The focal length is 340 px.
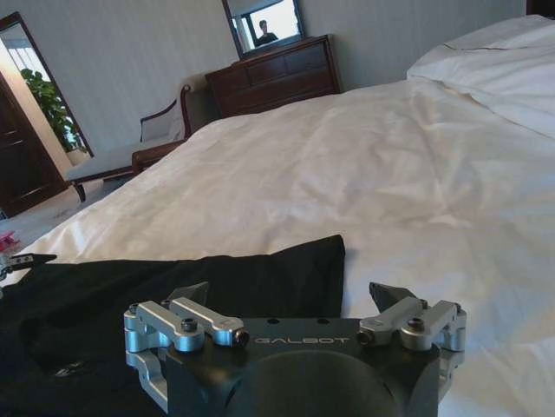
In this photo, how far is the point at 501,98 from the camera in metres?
0.648

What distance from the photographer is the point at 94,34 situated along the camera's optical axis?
12.016ft

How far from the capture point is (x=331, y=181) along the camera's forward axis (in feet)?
2.060

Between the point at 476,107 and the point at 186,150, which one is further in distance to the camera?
the point at 186,150

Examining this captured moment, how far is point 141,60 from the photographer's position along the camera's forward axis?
3.680m

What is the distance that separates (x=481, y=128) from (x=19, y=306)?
2.712ft

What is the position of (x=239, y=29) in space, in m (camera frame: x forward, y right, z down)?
(3.268, -0.329, -1.764)

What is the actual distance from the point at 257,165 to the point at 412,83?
30.65 inches

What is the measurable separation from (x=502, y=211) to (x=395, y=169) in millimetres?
216

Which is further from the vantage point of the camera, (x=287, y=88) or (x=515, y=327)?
(x=287, y=88)

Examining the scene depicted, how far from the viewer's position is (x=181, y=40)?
137.06 inches

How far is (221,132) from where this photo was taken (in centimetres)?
140.1

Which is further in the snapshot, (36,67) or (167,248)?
(36,67)

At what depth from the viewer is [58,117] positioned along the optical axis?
4.961 m

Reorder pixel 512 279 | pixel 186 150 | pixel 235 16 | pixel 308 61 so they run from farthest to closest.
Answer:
pixel 235 16, pixel 308 61, pixel 186 150, pixel 512 279

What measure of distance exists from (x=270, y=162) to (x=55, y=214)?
374.8cm

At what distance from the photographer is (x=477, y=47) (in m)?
1.042

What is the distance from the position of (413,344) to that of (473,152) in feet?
1.749

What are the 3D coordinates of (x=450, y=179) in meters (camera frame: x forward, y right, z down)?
(0.505, 0.264, -0.049)

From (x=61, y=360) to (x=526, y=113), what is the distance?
2.489 feet

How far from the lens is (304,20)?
3142mm

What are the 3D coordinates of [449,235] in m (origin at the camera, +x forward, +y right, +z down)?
(0.374, 0.195, 0.026)

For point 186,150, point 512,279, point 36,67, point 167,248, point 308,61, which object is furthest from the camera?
point 36,67
